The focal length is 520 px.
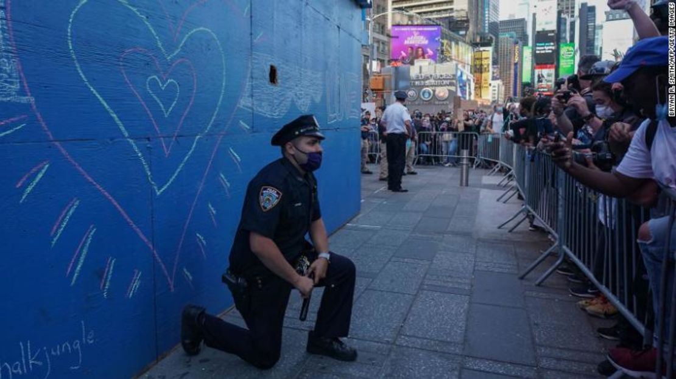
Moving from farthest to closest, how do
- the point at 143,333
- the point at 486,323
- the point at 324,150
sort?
the point at 324,150 > the point at 486,323 > the point at 143,333

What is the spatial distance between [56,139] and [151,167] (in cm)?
70

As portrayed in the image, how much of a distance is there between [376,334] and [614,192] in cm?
191

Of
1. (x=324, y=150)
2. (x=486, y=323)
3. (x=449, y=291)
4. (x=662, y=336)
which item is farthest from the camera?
(x=324, y=150)

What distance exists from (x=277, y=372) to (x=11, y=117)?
205 cm

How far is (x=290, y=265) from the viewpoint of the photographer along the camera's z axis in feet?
10.1

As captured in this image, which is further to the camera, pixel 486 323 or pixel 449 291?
pixel 449 291

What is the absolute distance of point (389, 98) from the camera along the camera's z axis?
123 ft

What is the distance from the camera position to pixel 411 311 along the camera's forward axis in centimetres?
424

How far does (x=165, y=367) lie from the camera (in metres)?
3.25

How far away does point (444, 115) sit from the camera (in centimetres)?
2338

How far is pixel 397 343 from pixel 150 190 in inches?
77.3

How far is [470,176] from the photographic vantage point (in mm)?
14094

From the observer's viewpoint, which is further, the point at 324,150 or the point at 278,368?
the point at 324,150

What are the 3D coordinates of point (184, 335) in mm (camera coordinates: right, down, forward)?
(-989, 944, 3352)

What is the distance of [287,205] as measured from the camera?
3131 millimetres

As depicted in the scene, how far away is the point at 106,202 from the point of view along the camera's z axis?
9.06ft

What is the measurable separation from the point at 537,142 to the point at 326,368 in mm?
4144

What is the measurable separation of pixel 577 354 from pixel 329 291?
1724 millimetres

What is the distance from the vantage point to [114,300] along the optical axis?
285 cm

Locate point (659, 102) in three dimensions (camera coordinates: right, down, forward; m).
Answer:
(1.43, -0.39, 2.32)

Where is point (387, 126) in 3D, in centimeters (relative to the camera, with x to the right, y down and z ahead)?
(102, -131, 1080)

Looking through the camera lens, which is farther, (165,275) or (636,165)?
(165,275)
